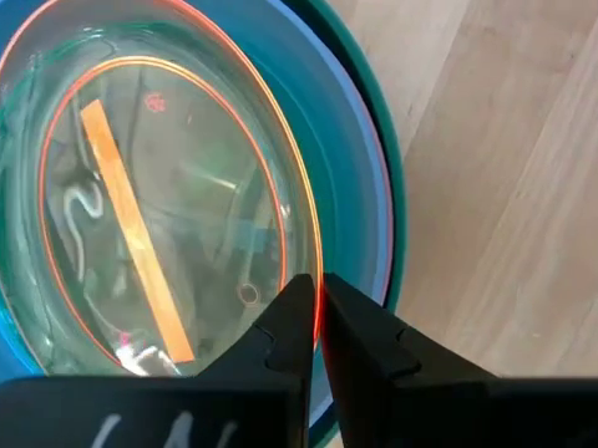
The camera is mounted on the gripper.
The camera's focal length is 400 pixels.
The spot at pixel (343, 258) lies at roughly 13.6 cm from the camera.
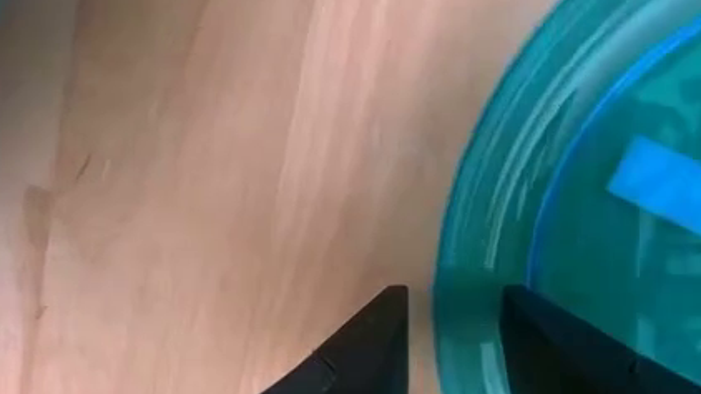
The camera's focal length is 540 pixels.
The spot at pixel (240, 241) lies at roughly 10.7 cm from the camera.
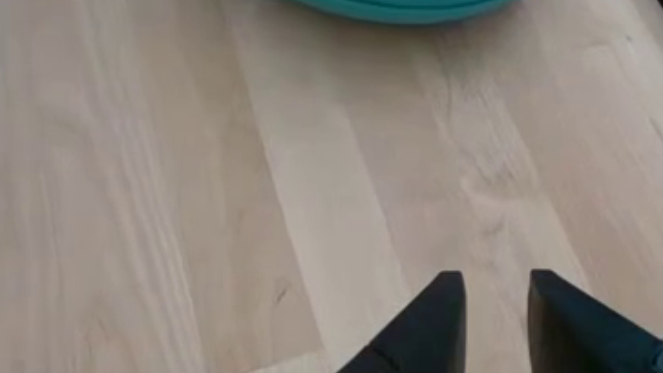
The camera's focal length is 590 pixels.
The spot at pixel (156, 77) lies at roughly 31.7 cm from the camera.
